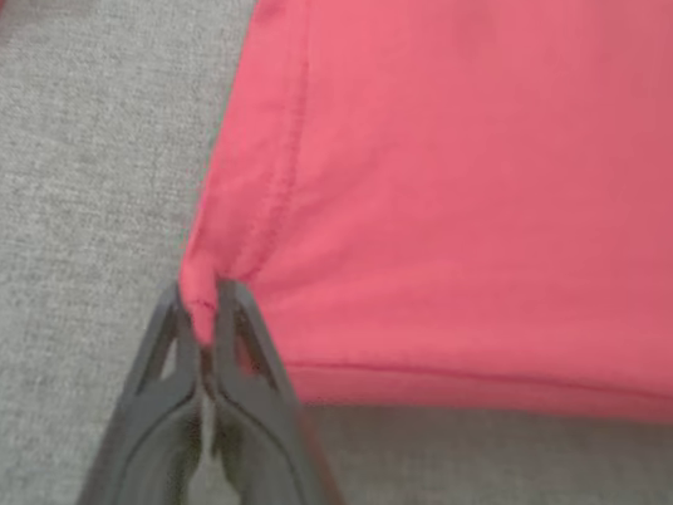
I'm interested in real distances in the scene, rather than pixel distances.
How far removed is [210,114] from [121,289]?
0.187 ft

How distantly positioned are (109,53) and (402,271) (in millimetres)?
99

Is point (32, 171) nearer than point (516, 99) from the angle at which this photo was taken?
Yes

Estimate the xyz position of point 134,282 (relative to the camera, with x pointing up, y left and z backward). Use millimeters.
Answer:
(-6, 43, -127)

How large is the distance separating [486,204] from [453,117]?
0.030 m

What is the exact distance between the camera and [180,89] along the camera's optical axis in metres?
0.161

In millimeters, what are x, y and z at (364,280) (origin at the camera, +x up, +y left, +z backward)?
(-6, -6, -140)

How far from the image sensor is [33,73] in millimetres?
150

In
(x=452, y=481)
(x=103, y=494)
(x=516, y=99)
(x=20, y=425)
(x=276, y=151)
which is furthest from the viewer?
(x=516, y=99)

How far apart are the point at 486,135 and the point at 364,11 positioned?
0.055 meters

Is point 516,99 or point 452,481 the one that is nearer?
point 452,481

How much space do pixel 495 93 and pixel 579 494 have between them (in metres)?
0.111

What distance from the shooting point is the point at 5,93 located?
14.3 centimetres

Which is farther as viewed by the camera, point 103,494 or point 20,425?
point 20,425

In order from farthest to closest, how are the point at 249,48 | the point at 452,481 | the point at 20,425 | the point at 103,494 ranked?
1. the point at 249,48
2. the point at 452,481
3. the point at 20,425
4. the point at 103,494

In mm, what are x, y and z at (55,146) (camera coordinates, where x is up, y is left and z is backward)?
(26, 67, -139)

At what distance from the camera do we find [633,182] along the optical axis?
187 millimetres

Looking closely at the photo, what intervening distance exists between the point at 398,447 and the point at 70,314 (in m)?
0.072

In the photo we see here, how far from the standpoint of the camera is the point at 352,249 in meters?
0.144

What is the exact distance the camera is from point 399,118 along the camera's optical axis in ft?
0.568

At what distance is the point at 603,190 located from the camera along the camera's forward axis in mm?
182

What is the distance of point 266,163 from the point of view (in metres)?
0.146

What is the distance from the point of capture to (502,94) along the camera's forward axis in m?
0.193
